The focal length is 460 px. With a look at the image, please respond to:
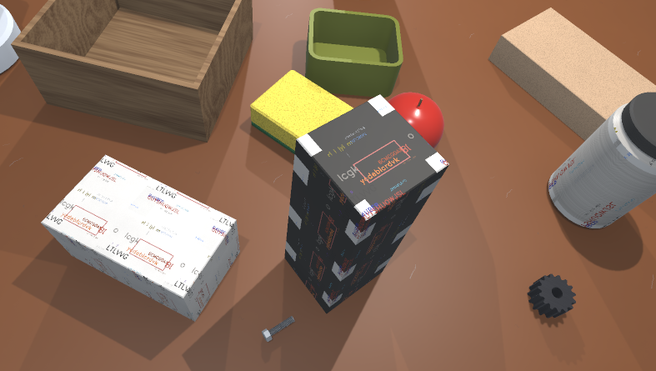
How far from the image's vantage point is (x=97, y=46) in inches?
21.66

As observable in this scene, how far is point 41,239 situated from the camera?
16.74 inches

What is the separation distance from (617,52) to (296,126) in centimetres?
51.7

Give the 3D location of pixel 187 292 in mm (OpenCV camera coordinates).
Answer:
(-107, 81, 347)

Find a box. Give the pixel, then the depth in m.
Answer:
[147, 236], 0.366 m

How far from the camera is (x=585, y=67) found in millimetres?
577

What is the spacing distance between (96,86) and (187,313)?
246 millimetres

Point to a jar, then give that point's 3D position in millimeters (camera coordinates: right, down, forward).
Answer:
[623, 161], at (272, -22, 414)

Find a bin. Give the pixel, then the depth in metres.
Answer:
(144, 42), 0.562 metres

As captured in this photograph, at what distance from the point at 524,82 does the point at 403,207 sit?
40.1 cm

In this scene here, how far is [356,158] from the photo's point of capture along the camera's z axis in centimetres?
27.6

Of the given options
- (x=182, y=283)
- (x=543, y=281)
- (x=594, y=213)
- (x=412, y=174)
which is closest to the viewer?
(x=412, y=174)

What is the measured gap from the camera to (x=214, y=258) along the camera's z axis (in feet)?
1.23

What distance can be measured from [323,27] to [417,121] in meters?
0.20

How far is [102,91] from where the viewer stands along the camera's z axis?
46.3cm

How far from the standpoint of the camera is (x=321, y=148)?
27.7 cm

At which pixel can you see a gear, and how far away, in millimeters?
[551,296], 433 millimeters

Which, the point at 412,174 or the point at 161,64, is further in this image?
the point at 161,64

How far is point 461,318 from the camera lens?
0.43 m

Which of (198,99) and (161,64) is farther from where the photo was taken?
(161,64)

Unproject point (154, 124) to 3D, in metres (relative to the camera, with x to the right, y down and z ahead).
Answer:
(-0.186, -0.066, 0.494)
